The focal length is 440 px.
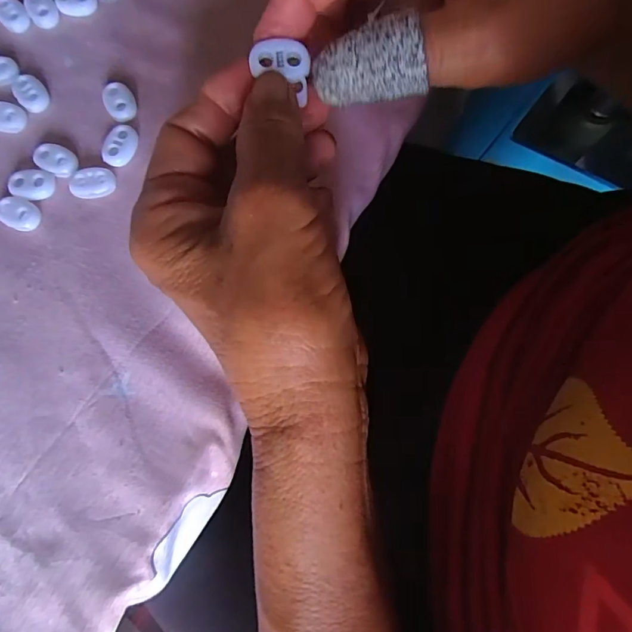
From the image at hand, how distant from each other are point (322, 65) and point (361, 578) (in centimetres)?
17.2

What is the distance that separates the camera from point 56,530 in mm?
197

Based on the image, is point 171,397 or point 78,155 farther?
point 78,155

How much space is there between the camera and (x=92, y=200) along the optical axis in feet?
0.741

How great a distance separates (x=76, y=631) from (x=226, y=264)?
0.178 m

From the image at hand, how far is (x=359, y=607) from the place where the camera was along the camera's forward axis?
0.452 feet

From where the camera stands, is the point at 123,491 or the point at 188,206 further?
the point at 123,491

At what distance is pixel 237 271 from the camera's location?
0.419ft

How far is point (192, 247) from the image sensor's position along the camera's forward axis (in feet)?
0.456

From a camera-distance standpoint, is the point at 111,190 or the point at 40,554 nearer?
the point at 40,554

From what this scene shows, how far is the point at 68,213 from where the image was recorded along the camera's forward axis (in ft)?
0.743

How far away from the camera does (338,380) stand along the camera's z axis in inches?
5.10

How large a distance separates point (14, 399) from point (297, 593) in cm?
16.1

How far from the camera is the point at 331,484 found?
0.130 meters

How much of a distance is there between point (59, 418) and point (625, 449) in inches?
8.61

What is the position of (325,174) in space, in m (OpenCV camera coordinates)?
(0.004, -0.056, 0.178)

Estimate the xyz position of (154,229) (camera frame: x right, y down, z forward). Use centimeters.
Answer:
(-5.3, -2.8, 14.5)

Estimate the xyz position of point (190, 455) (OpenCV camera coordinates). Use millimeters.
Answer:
(-58, 64, 205)

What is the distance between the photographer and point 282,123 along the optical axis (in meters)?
0.148

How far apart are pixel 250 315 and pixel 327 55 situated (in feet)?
0.326

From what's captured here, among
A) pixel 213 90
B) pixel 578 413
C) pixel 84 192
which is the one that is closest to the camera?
pixel 578 413

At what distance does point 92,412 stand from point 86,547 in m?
0.058

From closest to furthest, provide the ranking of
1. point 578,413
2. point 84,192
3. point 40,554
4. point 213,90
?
point 578,413 < point 213,90 < point 40,554 < point 84,192
